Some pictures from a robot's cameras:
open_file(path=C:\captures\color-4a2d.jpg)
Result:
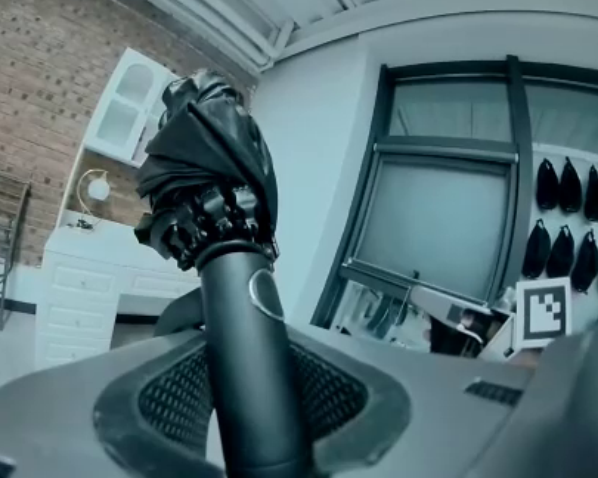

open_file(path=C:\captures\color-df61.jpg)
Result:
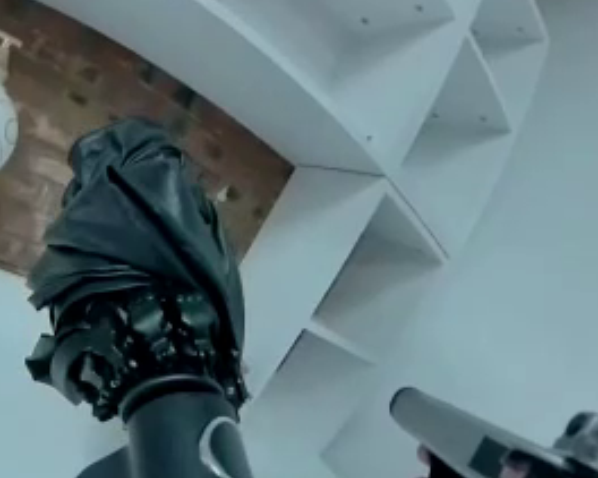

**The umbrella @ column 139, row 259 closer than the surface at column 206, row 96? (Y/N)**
Y

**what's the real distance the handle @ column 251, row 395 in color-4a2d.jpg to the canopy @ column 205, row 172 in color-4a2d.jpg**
0.103m

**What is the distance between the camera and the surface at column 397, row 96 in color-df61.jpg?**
0.599m

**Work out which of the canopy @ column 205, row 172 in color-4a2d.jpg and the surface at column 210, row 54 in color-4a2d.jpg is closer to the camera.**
the canopy @ column 205, row 172 in color-4a2d.jpg

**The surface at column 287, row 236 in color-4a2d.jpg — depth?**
1.383m

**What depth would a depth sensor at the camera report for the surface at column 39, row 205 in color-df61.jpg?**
0.519m

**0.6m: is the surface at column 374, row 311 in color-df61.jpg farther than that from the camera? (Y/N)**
Y

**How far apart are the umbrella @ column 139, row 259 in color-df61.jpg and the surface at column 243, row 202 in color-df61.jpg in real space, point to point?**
0.692m

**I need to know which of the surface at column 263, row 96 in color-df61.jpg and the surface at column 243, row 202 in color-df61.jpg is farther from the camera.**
the surface at column 243, row 202 in color-df61.jpg

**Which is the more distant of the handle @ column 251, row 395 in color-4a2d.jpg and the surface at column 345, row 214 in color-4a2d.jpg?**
the surface at column 345, row 214 in color-4a2d.jpg

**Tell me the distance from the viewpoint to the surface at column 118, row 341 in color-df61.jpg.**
0.090m

